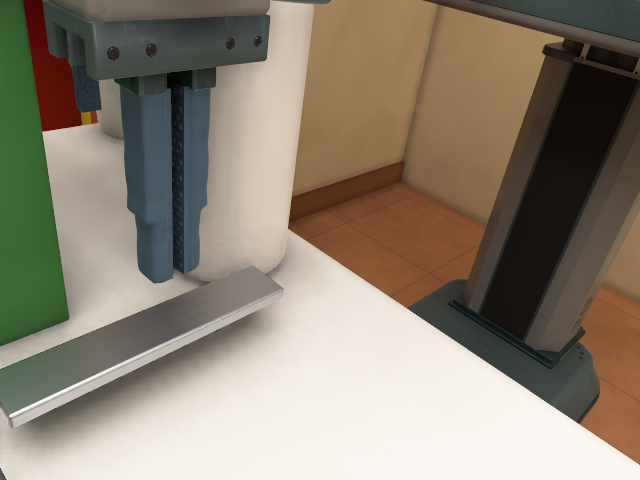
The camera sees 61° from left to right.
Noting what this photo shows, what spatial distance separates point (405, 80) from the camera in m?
2.285

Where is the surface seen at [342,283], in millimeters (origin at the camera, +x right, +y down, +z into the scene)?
(16, 31, 383)

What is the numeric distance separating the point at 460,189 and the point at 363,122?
0.540 m

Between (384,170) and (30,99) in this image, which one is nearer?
(30,99)

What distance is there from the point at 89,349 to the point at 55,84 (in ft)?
3.747

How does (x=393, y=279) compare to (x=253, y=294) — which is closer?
(x=253, y=294)

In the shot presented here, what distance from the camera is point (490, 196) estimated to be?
2289 mm

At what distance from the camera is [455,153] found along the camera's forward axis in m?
2.348

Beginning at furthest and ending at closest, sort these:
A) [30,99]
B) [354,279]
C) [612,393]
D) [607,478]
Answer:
[612,393] > [354,279] > [607,478] > [30,99]

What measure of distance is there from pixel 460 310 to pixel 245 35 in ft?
4.019

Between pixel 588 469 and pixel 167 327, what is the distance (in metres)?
0.227

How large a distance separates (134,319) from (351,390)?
122 mm

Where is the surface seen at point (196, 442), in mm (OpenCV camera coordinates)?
(-59, 97, 258)

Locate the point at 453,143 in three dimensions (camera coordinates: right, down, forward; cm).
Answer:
(57.9, -41.9, 234.1)

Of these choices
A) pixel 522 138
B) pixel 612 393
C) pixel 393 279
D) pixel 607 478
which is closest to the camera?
pixel 607 478

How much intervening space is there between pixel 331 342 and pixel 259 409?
0.068 metres

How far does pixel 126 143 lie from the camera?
24.0 cm

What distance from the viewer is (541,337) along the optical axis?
1232mm

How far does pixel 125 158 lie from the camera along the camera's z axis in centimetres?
24.4

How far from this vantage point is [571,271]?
1.135 metres

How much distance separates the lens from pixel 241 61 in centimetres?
23.3

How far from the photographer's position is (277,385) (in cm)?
29.5

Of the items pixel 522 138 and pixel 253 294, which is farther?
pixel 522 138
